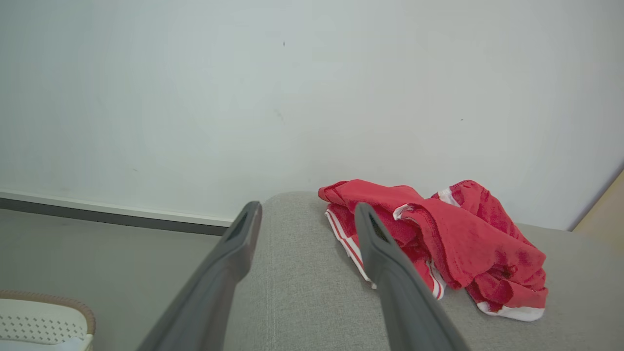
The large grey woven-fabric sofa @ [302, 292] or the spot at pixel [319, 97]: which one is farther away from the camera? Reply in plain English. The spot at pixel [319, 97], I'd say.
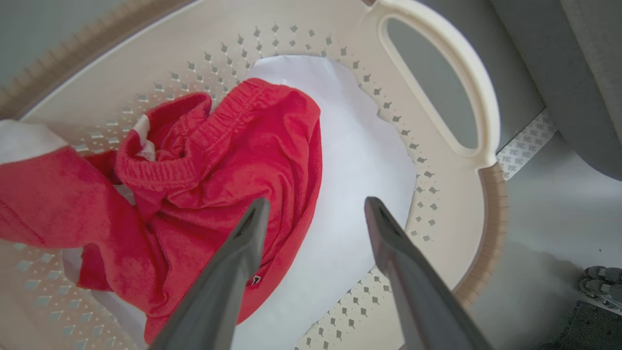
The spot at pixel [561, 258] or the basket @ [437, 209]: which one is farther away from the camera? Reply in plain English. The spot at pixel [561, 258], I'd say.
